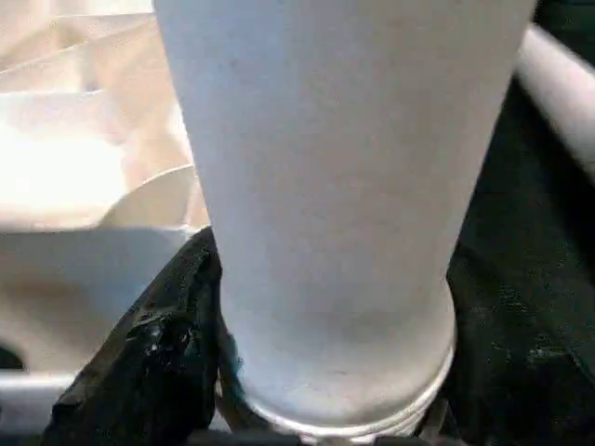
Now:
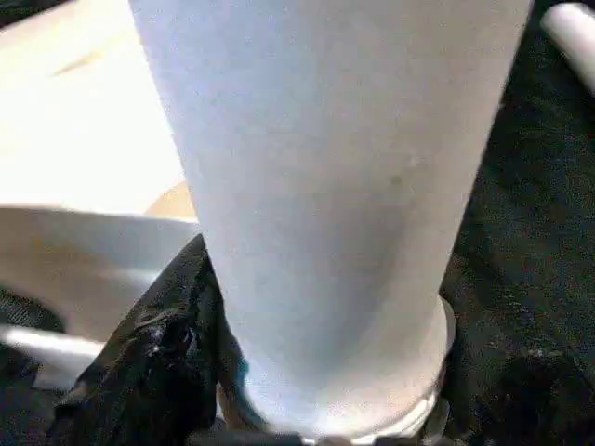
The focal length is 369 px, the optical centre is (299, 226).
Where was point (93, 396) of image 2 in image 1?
on the gripper
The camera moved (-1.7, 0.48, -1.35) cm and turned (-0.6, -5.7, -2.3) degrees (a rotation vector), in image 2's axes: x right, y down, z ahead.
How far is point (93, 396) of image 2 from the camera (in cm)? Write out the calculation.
In image 1: it moves with the camera, so can't triangulate
Depth ~ 5.7 cm
